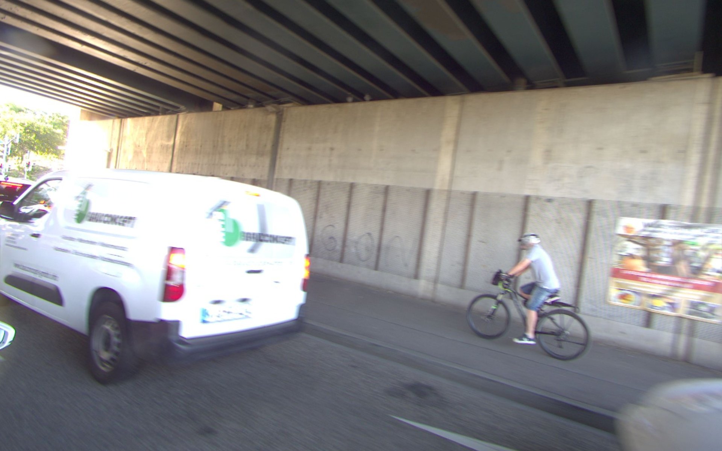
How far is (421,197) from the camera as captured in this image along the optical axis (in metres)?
8.51

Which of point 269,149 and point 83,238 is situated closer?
point 83,238

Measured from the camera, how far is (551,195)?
23.4ft

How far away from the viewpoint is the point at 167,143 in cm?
1418

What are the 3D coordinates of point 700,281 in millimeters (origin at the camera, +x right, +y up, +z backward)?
(5378, -707, -5902)

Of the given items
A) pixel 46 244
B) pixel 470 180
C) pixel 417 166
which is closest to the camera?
pixel 46 244

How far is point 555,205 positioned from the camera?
23.1 ft

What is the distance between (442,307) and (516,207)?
2.49m

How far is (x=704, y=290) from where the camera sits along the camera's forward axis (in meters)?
5.87

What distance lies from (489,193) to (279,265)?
540 centimetres

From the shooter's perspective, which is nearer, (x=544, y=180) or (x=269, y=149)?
(x=544, y=180)

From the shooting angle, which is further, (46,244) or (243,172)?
(243,172)

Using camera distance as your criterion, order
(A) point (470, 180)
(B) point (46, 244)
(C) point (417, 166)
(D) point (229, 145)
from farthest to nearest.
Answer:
(D) point (229, 145)
(C) point (417, 166)
(A) point (470, 180)
(B) point (46, 244)

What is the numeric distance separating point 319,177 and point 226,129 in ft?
14.5

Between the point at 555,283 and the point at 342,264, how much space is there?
212 inches

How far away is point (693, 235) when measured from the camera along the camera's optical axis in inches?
235

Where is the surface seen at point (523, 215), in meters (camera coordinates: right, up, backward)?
(3.19, 0.39, -7.36)

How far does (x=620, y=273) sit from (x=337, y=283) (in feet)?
19.0

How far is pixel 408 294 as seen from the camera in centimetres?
854

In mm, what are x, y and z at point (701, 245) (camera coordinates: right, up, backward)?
(5400, -156, -5915)

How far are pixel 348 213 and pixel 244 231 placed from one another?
6.20m

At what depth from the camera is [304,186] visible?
34.2 feet

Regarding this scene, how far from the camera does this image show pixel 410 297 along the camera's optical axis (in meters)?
8.48
